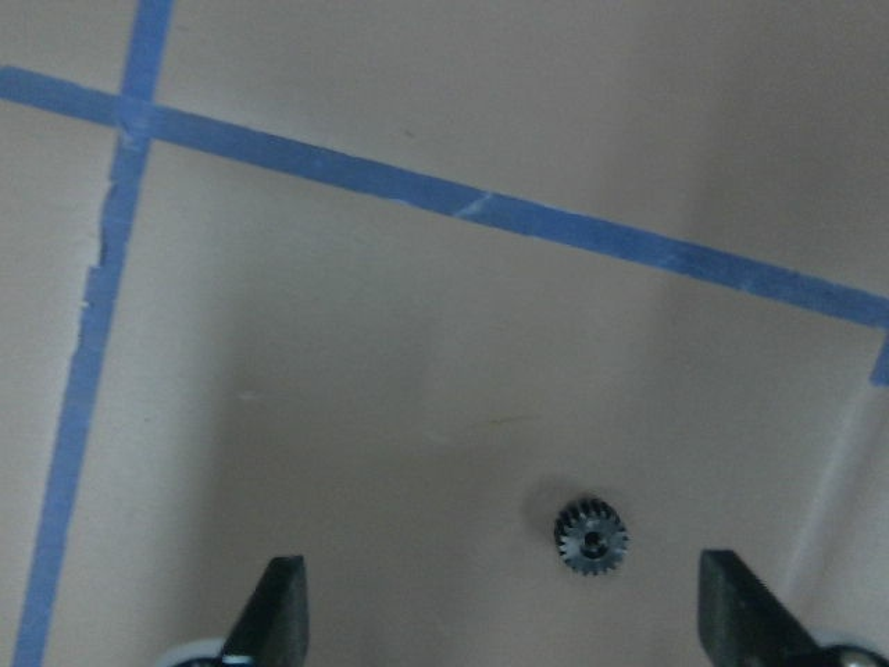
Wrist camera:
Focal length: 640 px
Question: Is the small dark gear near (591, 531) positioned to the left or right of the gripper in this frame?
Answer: right

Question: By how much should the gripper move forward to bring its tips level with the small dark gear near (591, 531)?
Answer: 3.3 cm

